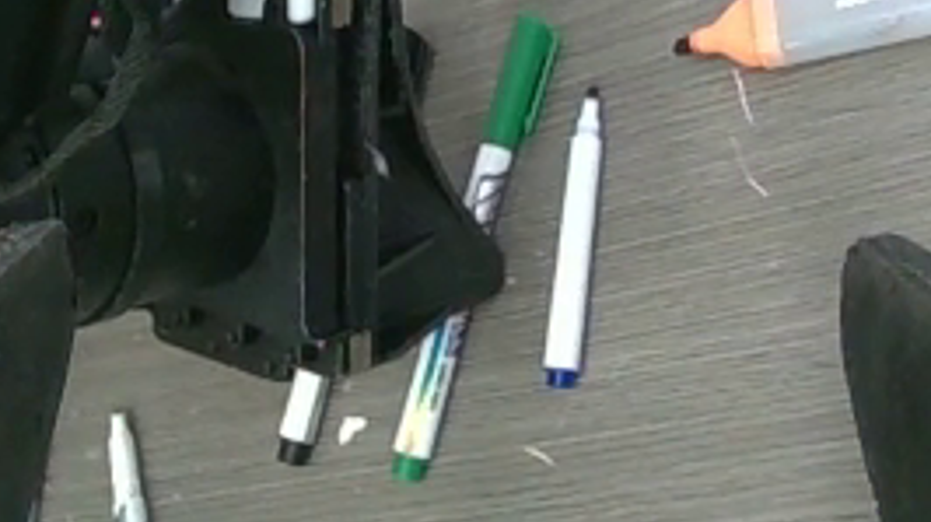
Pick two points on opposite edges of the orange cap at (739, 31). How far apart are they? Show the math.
True size ≈ 2.9 cm
Edges: (675, 42), (775, 25)
Size in the image = sqrt((775 - 675)^2 + (42 - 25)^2) = 101 px
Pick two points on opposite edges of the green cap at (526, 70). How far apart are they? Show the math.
True size ≈ 3.9 cm
Edges: (505, 148), (539, 23)
Size in the image = sqrt((539 - 505)^2 + (148 - 23)^2) = 130 px
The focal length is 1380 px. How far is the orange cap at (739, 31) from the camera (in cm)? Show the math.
Depth = focal length * true size / size in the image = 1380 * 2.9 / 101 = 39.6 cm
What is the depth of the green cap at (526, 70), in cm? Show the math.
Depth = focal length * true size / size in the image = 1380 * 3.9 / 130 = 41.4 cm
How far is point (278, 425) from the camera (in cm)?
42.8
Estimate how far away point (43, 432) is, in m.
0.142
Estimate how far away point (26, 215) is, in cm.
25.8
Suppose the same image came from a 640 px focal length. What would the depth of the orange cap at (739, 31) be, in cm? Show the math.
Depth = focal length * true size / size in the image = 640 * 2.9 / 101 = 18.4 cm
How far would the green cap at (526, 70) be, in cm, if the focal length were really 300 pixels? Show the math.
Depth = focal length * true size / size in the image = 300 * 3.9 / 130 = 9.0 cm
